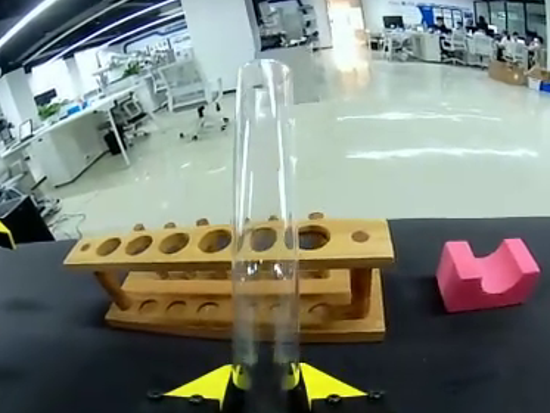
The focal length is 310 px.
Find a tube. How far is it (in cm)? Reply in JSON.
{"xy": [266, 347], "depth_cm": 9.3}
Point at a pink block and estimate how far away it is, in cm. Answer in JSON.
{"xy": [502, 279], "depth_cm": 19.9}
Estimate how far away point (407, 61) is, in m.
4.795
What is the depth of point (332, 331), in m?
0.212
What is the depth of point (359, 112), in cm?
294.2
